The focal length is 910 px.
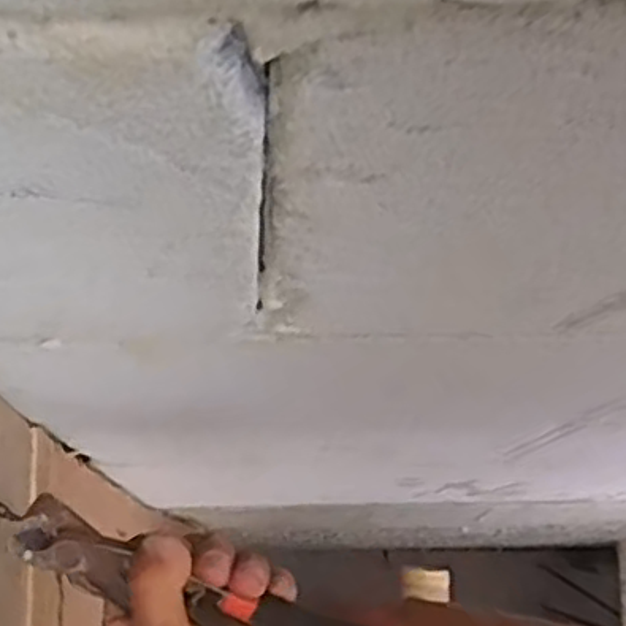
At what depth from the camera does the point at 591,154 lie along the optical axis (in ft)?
0.64

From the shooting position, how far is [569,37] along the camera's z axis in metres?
0.15

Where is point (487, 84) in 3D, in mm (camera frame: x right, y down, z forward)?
(30, -40, 164)

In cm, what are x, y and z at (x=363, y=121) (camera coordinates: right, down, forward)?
(0.9, -3.6, 17.5)

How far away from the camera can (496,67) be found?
15.8 centimetres

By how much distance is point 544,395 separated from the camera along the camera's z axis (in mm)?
500

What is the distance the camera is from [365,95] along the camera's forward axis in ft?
0.54

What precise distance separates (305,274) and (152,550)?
0.543 feet

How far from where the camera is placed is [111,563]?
392 millimetres

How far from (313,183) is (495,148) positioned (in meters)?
0.04

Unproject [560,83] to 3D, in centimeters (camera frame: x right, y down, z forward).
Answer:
(4.3, -4.0, 16.5)

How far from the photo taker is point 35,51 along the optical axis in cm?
13.8

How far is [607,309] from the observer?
31.1 centimetres

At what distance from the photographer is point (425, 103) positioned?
17.0 centimetres
